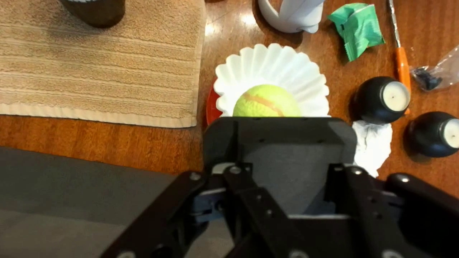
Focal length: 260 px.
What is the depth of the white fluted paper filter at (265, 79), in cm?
30.1
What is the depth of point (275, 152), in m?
0.13
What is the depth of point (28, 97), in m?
0.31
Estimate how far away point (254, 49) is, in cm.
29.6
